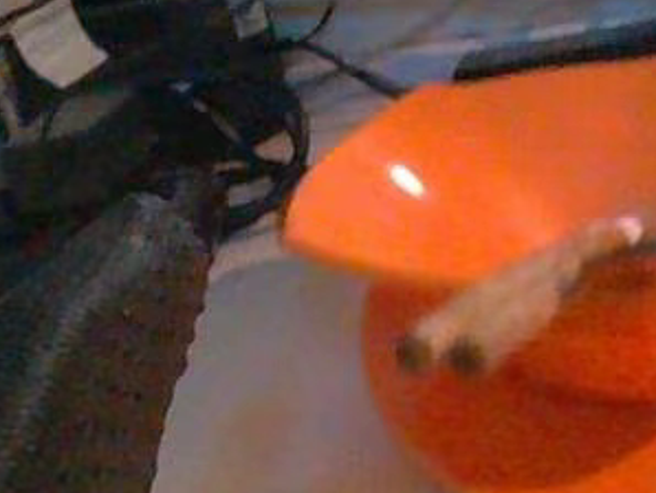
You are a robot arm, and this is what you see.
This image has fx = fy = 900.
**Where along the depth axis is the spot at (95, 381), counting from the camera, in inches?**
Maybe 3 in.

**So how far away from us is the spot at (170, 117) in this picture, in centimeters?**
Looks like 53 cm.

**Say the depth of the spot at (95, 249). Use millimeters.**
It's roughly 90 mm from the lens.

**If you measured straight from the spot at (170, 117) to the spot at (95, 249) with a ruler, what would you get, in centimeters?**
That's roughly 46 cm.

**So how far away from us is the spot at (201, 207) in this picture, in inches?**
17 in, roughly.

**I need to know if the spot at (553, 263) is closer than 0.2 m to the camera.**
yes

